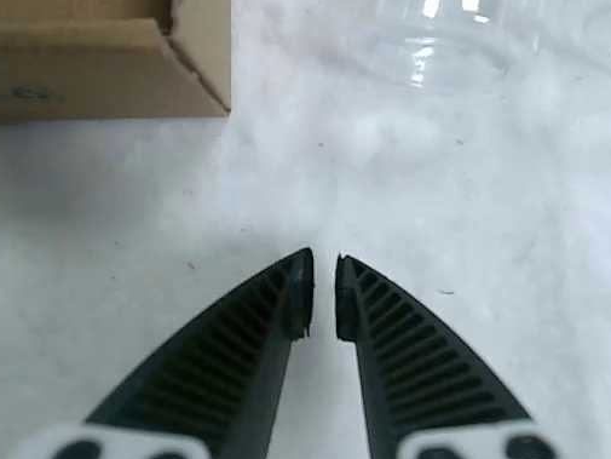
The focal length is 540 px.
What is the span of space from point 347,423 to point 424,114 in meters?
0.109

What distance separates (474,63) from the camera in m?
0.192

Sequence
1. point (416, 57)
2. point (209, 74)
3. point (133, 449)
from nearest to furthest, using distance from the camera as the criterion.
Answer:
point (133, 449) → point (209, 74) → point (416, 57)

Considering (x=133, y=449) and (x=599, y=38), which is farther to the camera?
(x=599, y=38)

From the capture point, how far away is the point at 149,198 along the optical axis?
0.192 metres

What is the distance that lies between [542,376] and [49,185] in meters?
0.180

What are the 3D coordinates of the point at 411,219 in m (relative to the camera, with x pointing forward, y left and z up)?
(0.186, -0.037, 0.003)

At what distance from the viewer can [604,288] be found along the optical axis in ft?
0.595

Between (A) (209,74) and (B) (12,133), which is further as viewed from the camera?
(B) (12,133)

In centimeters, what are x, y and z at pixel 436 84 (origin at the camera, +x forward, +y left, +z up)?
(19.4, -4.7, 5.3)

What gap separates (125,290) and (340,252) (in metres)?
0.073

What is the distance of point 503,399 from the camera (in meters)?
0.088

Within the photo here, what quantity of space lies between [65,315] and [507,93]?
170 millimetres

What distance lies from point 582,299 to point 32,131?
198 millimetres

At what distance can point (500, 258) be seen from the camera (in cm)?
18.4

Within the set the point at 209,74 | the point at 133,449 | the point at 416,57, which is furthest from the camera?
the point at 416,57

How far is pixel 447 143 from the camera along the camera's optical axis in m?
0.188

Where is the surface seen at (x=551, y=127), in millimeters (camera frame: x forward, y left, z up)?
(187, -87, 36)

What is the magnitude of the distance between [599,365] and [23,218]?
20.1cm

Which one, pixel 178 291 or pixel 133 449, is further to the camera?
pixel 178 291

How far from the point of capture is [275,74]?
195 millimetres

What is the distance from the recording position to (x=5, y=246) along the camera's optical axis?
0.194 metres

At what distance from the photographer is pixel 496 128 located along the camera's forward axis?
18.7 cm
